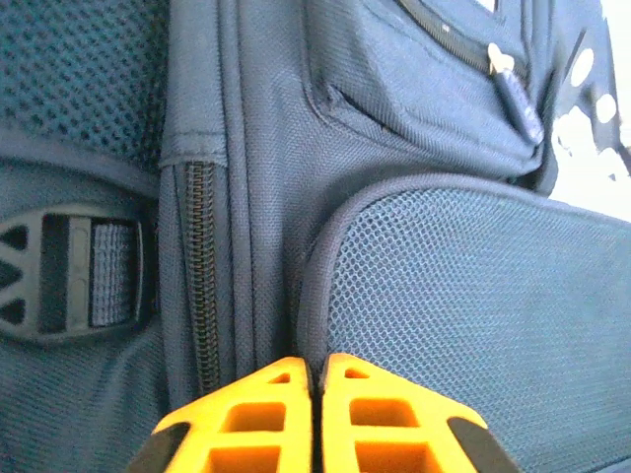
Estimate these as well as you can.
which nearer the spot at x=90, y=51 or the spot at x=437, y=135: the spot at x=90, y=51
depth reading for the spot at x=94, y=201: 3.8 inches
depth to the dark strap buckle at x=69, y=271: 3.6 inches
